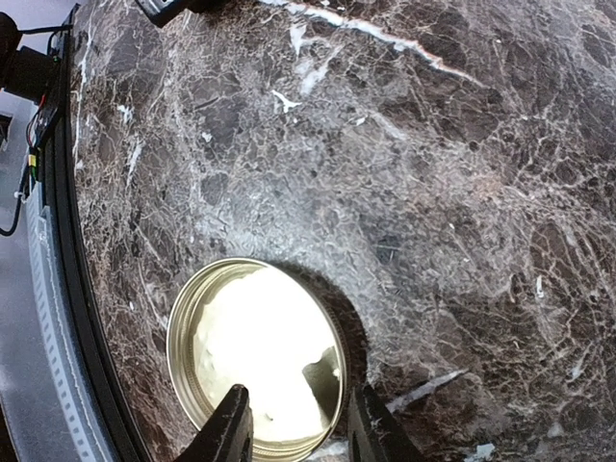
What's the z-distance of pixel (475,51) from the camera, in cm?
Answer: 9.8 cm
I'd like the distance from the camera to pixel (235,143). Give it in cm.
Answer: 14.5 cm
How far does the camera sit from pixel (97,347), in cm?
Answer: 19.0 cm
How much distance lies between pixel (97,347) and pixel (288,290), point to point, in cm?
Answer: 16.3 cm
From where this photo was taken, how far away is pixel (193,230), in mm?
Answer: 152 mm
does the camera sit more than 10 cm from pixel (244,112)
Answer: yes
